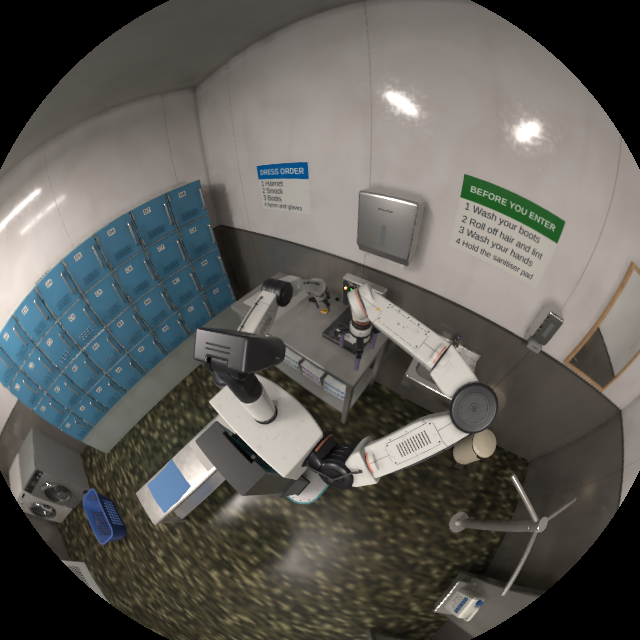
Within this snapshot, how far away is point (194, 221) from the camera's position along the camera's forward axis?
146.9cm

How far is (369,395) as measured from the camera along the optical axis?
1.875 m

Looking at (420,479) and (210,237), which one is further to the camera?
(210,237)

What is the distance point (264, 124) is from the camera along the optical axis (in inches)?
37.39

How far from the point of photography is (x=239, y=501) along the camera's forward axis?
1197 millimetres

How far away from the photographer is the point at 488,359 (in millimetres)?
1013

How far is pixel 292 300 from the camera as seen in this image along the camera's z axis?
155.3 centimetres

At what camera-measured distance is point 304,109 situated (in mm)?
765

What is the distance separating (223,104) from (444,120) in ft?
5.360

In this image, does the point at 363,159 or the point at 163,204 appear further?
the point at 163,204

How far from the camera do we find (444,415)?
353 mm

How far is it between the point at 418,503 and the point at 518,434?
3.408ft

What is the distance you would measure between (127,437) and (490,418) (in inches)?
116.94

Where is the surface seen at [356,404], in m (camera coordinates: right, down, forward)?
(0.333, 0.771, 1.821)

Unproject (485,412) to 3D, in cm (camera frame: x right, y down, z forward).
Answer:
(30.9, 17.3, 28.7)

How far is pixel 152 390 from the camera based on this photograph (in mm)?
1692

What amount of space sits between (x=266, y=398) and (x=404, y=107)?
3.894 ft

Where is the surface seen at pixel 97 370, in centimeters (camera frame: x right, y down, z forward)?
(-194.8, 44.2, 109.1)

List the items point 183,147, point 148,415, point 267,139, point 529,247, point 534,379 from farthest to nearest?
point 148,415 > point 183,147 > point 267,139 > point 534,379 > point 529,247

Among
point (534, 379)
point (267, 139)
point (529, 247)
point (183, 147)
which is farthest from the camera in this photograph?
point (183, 147)

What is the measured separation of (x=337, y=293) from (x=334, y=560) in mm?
2118

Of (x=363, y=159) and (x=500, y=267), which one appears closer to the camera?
(x=500, y=267)

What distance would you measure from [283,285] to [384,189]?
687 millimetres
